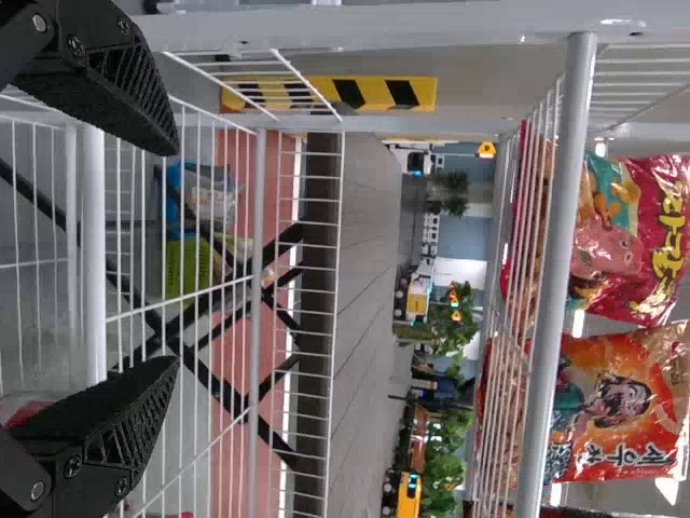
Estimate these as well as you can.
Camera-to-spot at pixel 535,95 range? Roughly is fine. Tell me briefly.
Around 139 centimetres.

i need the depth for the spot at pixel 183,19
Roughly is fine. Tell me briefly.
Around 24 centimetres.

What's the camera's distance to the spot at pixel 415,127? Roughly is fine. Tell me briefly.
I'd estimate 45 centimetres.

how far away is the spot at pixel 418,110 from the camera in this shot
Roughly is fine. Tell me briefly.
Approximately 150 centimetres.

